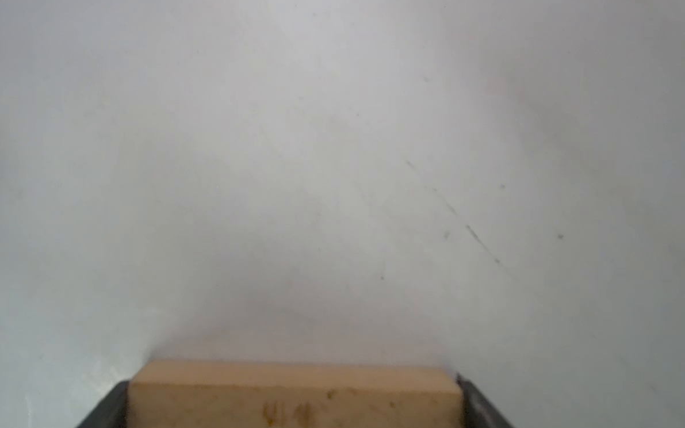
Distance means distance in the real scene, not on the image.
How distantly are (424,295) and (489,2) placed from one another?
77 millimetres

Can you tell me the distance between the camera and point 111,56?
0.096 meters

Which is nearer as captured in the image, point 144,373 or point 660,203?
point 144,373

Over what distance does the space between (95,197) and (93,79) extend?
30 millimetres

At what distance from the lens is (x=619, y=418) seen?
0.365 ft

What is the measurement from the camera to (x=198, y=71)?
0.099 meters

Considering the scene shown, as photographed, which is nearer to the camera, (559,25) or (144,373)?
(144,373)

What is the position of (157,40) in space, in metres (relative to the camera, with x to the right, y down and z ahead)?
(-0.051, -0.045, 0.097)

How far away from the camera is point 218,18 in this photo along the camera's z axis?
0.099 meters

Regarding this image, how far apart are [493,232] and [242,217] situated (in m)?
0.066

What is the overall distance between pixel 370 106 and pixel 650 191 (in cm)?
7.6

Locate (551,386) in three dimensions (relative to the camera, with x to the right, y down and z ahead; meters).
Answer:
(0.051, 0.040, 0.110)

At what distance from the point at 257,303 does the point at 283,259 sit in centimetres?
1.3

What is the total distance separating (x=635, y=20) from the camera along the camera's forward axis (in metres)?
0.113

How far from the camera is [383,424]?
90mm

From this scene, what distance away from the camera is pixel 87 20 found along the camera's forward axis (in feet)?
0.313

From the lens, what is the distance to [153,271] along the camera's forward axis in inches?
3.83

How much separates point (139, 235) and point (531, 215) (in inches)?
4.06

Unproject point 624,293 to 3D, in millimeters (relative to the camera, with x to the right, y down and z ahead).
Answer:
(71, 18, 112)

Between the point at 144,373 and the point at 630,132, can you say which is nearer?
the point at 144,373

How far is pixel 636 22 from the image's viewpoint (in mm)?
113
